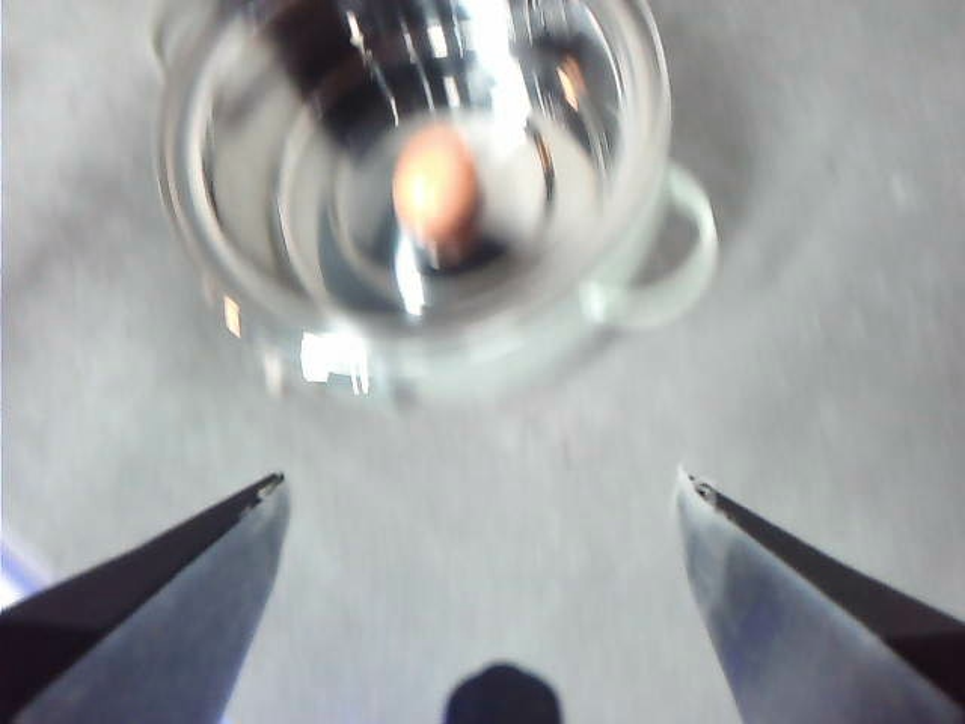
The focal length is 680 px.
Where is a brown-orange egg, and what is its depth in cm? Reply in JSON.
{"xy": [433, 181], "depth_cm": 37.5}
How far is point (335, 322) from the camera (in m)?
0.298
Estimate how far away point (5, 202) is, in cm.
47.8
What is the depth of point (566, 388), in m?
0.405
